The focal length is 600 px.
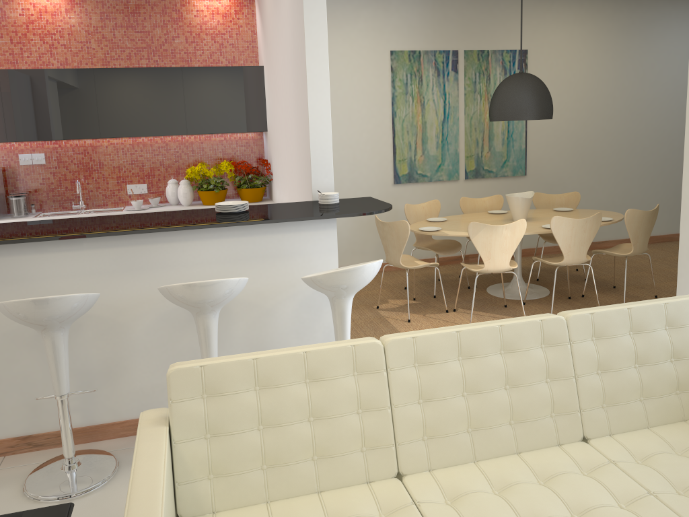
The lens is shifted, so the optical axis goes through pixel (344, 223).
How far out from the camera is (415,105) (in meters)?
6.85

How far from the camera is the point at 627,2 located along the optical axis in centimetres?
738

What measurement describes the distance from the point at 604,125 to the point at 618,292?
8.61 ft

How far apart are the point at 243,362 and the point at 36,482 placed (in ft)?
5.41

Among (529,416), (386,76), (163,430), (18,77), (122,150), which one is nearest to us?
(163,430)

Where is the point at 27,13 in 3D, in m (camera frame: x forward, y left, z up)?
(5.73, 3.04, 2.02)

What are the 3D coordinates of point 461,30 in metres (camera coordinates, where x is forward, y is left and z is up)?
(6.88, -1.36, 2.22)

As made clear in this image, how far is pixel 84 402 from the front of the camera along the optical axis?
3360mm

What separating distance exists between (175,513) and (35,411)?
175cm

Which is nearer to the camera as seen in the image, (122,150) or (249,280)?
(249,280)

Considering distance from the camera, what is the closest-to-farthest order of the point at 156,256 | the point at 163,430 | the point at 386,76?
the point at 163,430
the point at 156,256
the point at 386,76

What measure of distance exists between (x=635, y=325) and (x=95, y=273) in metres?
2.71

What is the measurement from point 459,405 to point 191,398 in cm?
100

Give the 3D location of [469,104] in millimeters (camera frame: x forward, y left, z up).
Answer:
(7019, -1479, 1405)

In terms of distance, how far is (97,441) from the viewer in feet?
11.1

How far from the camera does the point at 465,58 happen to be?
22.7ft

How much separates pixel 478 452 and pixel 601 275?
4.84 m

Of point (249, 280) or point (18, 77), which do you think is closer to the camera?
point (249, 280)

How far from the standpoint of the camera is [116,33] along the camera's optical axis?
5.95 metres

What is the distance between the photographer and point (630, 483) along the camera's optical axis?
2091 mm

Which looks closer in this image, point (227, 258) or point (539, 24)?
point (227, 258)

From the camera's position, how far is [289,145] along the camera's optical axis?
16.1ft

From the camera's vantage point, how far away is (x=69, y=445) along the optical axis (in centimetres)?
301
